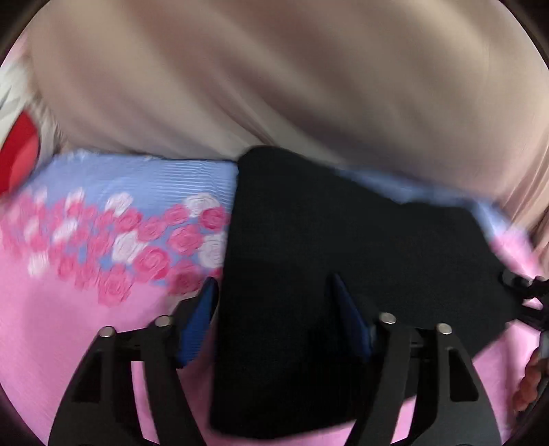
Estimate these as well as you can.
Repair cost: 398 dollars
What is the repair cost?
398 dollars

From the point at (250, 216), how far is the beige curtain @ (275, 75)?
12.7 cm

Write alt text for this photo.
A crumpled black item stands in front of a robot gripper, with pink and blue floral fabric and a shiny pale cloth behind it.

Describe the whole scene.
Dark gripper fingers reach in from the bottom of the view towards a creased black item. Behind it are pink and blue material with a floral pattern and a shiny, pale beige-grey cloth. Part of something red and white shows at the left edge, and part of what looks like a hand or another gripper is at the right edge.

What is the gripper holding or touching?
Apparently a black, soft-looking item

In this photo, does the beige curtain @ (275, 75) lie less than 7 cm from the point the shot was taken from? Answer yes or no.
no

